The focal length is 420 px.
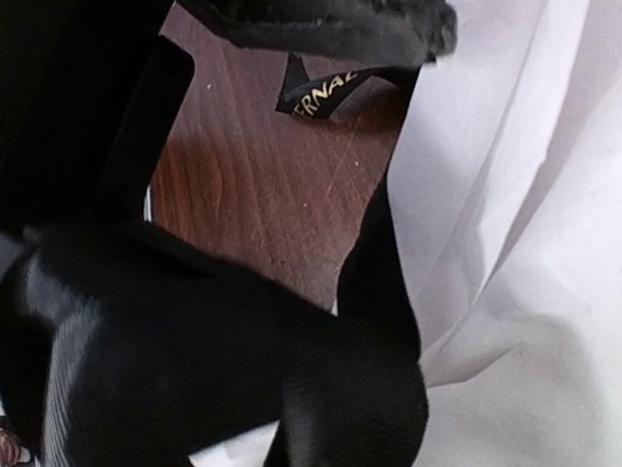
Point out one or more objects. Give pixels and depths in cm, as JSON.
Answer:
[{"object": "ribbon", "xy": [272, 382], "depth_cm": 5.7}]

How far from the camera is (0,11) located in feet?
0.19

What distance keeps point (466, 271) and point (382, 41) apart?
3.60 inches

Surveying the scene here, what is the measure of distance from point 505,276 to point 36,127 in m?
0.14

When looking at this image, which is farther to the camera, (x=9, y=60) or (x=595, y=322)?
(x=595, y=322)

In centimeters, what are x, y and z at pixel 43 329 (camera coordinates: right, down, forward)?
(-4.0, 1.5, 5.4)

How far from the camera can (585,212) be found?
0.11m

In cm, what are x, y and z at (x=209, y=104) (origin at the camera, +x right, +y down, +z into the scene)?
(-7.7, -9.7, 30.4)

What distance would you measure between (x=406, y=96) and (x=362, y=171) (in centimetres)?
3.9

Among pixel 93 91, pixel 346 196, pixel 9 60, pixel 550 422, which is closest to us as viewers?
pixel 9 60

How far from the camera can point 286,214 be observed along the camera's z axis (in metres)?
0.22

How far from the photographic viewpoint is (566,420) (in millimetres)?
107

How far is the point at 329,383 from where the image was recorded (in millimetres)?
59

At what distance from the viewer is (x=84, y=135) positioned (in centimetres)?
9.2

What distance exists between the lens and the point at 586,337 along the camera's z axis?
0.11 meters

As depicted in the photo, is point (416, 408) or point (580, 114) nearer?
point (416, 408)

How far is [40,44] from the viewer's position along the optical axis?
0.07 meters

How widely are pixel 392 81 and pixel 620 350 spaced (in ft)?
0.47
